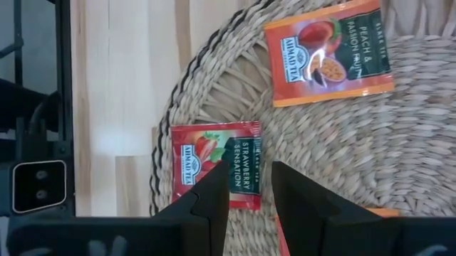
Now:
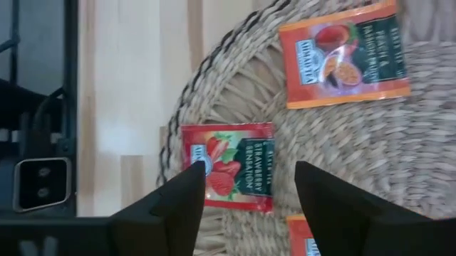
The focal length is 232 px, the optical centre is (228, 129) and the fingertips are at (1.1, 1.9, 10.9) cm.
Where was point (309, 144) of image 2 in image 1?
[296, 141]
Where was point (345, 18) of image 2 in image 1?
[329, 14]
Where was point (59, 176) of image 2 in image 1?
[57, 178]
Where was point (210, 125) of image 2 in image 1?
[199, 125]
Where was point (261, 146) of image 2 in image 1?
[247, 144]
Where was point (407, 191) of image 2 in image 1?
[393, 187]
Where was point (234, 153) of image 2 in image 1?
[222, 152]
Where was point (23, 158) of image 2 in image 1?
[19, 162]
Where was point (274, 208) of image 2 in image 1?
[263, 206]
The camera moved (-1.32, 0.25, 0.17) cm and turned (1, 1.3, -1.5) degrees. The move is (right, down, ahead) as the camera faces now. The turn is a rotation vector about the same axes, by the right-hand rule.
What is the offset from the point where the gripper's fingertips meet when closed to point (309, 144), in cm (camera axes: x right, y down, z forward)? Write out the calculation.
Same point in image 1: (296, 141)
Lens distortion: small
Without the rotation = (296, 141) rotated by (-1, -1.3, 1.5) degrees = (290, 147)
Disparity in x = 290 - 309 = -19 px
Pixels from centre = 290 - 228 = 62 px
Depth = (focal length * move right - pixels from centre * move ahead) / disparity = (232 * (-1.32) - 62 * 0.17) / (-19) = (-306.24 - 10.54) / (-19) = -316.78 / (-19) = 16.7 cm
Right of the camera = (x - centre x) * depth / focal length = (309 - 228) * 16.7 / 232 = 5.8 cm
Down from the camera = (y - centre y) * depth / focal length = (144 - 129) * 16.7 / 232 = 1.1 cm
Offset = (right, down, depth) - fingertips = (5.8, 1.1, 16.7) - (1.1, 1.9, 10.9) = (4.7, -0.8, 5.8) cm
Between the fingers? no
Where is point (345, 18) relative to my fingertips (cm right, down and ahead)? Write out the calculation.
Same point in image 1: (329, 14)
Lens distortion: small
Without the rotation = (329, 14) rotated by (-1, -1.3, 1.5) degrees = (325, 23)
Disparity in x = 325 - 345 = -20 px
Pixels from centre = 325 - 228 = 97 px
Depth = (focal length * move right - pixels from centre * move ahead) / disparity = (232 * (-1.32) - 97 * 0.17) / (-20) = (-306.24 - 16.49) / (-20) = -322.73 / (-20) = 16.1 cm
Right of the camera: about 8.3 cm
Down from the camera: about -7.8 cm
Offset = (right, down, depth) - fingertips = (8.3, -7.8, 16.1) - (1.1, 1.9, 10.9) = (7.2, -9.7, 5.2) cm
Between the fingers? no
